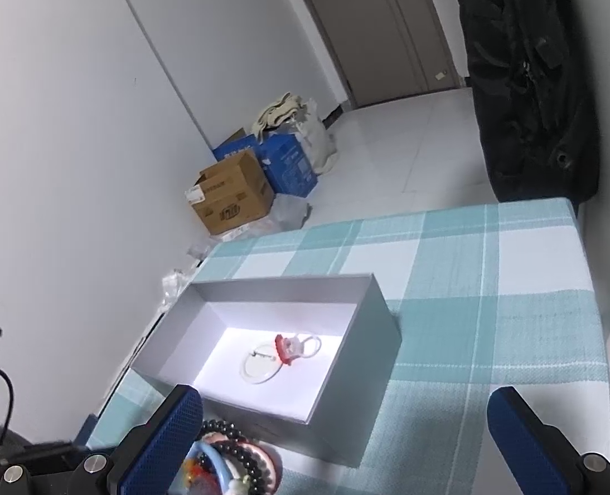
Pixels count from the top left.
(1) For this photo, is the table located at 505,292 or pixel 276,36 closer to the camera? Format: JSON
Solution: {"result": "table located at 505,292"}
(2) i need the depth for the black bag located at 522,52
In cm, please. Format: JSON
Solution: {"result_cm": 27.6}
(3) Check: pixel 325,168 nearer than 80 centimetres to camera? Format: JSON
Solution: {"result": false}
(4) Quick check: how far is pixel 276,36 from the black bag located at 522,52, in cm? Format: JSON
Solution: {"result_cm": 200.2}
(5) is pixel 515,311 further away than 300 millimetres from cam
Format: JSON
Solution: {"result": false}
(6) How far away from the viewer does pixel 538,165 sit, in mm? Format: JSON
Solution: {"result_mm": 343}
